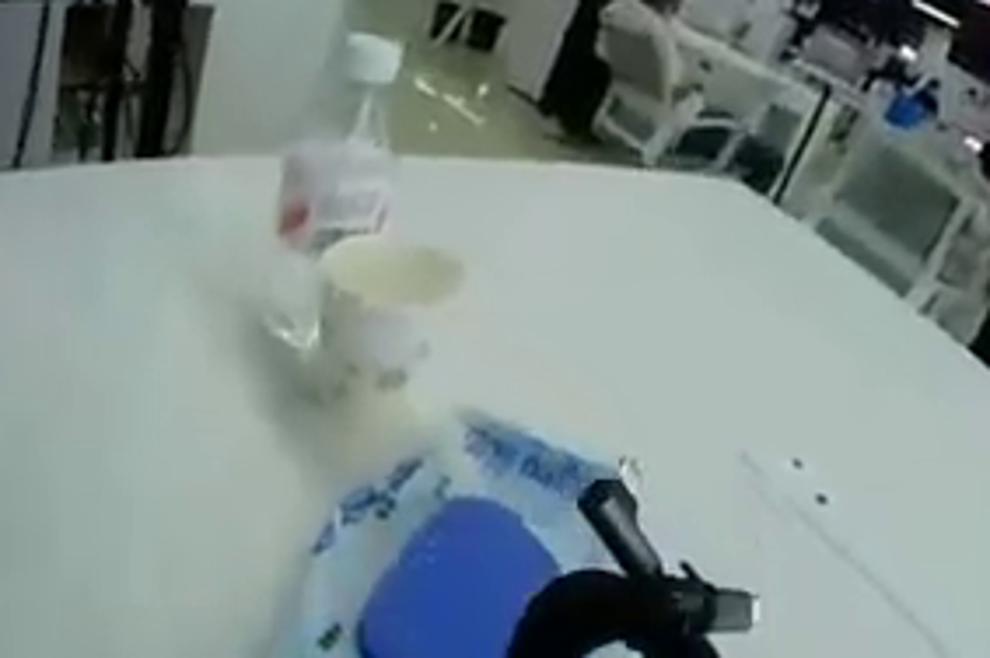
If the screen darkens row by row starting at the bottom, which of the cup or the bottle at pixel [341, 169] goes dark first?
The cup.
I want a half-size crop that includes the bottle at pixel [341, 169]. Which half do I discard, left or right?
Right.
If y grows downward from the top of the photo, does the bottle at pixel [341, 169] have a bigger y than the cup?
No.
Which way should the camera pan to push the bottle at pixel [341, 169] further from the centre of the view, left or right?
Right.
